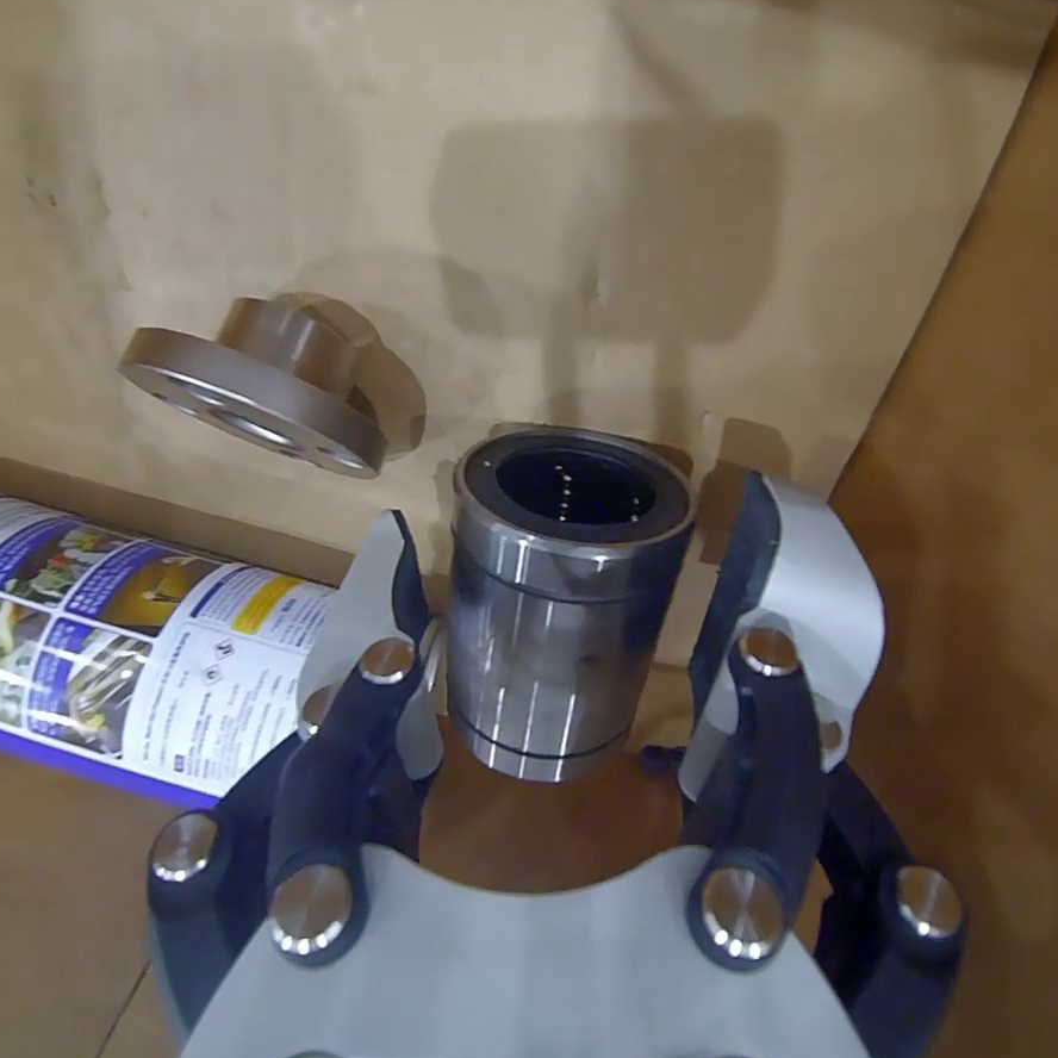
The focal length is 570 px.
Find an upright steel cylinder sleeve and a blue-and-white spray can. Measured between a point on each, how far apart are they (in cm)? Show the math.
Upright steel cylinder sleeve: pixel (561, 614), depth ≈ 10.6 cm
Blue-and-white spray can: pixel (47, 640), depth ≈ 12.5 cm
Offset in the image plane ≈ 11.7 cm
Depth offset = 12.5 - 10.6 = 1.9 cm
Total distance = √(offset in the image plane² + depth offset²) = √(11.7² + 1.9²) = 11.9 cm
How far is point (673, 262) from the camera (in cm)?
11.9
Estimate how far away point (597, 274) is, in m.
0.122
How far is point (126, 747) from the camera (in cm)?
12.5
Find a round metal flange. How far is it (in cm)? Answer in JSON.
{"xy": [271, 399], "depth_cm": 10.8}
